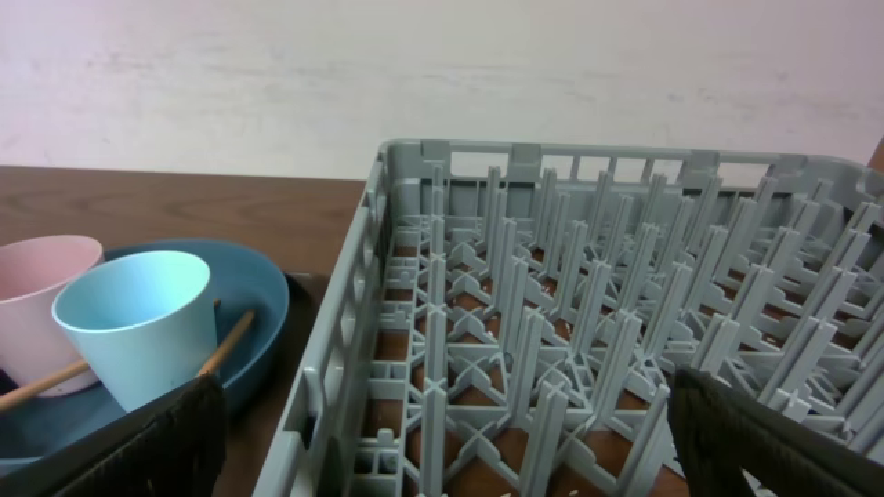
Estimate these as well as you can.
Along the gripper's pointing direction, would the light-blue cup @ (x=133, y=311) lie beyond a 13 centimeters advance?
Yes

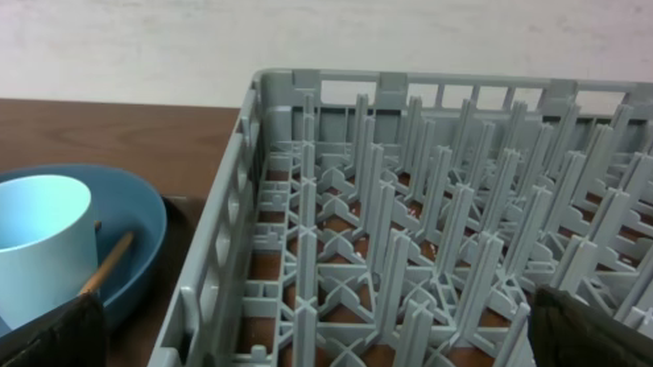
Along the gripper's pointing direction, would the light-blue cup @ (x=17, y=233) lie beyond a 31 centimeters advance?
No

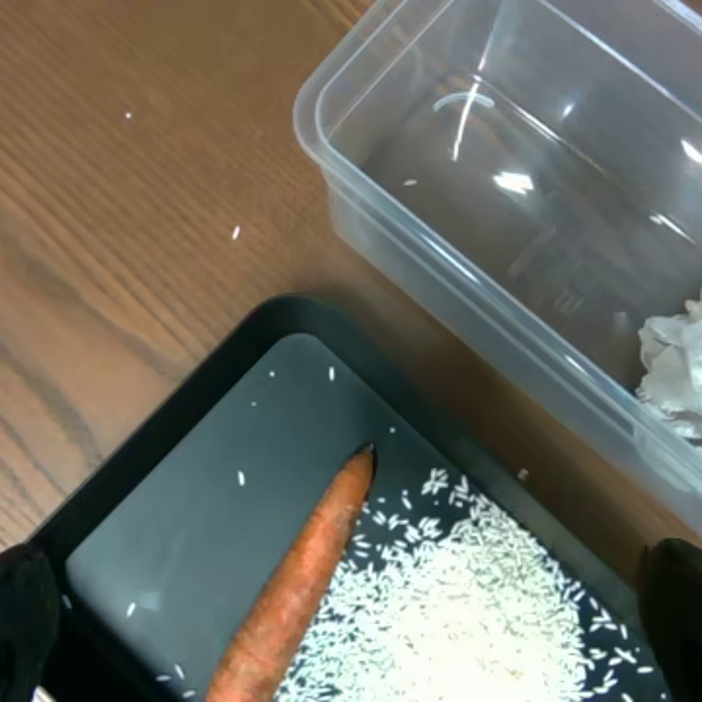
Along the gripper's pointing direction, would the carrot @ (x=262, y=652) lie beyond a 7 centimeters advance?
Yes

